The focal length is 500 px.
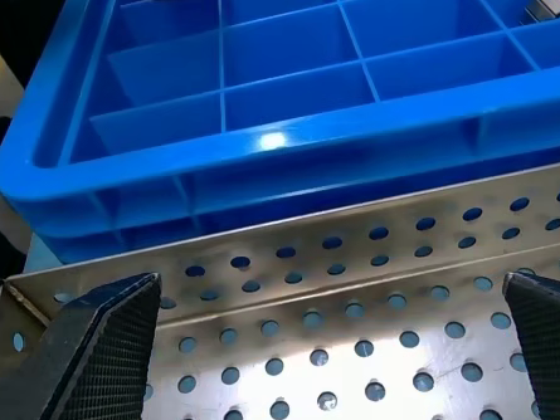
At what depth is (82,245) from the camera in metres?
0.168

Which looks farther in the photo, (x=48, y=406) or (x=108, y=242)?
(x=108, y=242)

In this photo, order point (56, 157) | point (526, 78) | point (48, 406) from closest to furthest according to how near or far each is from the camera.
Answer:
point (48, 406) → point (526, 78) → point (56, 157)

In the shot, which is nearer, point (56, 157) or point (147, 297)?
point (147, 297)

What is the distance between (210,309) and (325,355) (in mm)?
44

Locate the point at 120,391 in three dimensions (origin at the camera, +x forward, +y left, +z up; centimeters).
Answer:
(7.5, 2.5, -2.8)

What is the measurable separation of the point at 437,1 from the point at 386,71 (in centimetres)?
5.8

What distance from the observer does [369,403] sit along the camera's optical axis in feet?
0.491

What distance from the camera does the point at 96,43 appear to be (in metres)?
0.242

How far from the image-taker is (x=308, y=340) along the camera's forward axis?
0.166m

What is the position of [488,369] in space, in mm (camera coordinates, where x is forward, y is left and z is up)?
(151, -65, -49)

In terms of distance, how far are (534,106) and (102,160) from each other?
128mm

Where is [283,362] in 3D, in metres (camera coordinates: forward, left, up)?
(0.162, -0.001, -0.051)

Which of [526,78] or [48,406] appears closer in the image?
[48,406]

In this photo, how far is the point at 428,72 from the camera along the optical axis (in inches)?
7.98

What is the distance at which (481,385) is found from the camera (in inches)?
5.83

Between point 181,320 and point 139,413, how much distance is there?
9.5cm

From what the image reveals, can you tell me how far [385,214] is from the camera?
0.151m

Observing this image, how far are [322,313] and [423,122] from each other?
72 millimetres

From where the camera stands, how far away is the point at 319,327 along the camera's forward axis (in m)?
0.169

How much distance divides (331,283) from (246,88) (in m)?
0.085

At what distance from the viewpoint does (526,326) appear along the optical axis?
0.094 m

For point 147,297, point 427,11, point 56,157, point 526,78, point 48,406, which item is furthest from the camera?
point 427,11
